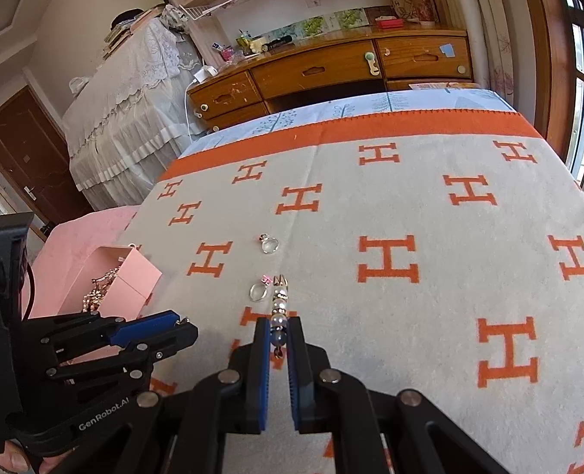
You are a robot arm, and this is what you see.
Less than 27 centimetres between the lens and the pearl pin at (278, 304)? Answer: Yep
Please determine whether pixel (451, 176) is closer to the camera than pixel (389, 366). Answer: Nope
Which is the closer of the two, pixel (130, 237) or pixel (121, 103)? Answer: Pixel (130, 237)
dist pixel (451, 141) to the pearl pin at (278, 304), in cm? A rough figure will do. Answer: 28 centimetres
Measure how far pixel (121, 103) and pixel (282, 369) are from each other. I need it in cm. A rough figure will do. Answer: 162 centimetres
Estimate the distance between the camera and pixel (503, 256). I need it in cm. A rough figure will do. Answer: 15 centimetres
In this image, which is closer: pixel (282, 369) or pixel (451, 141)? Answer: Pixel (282, 369)
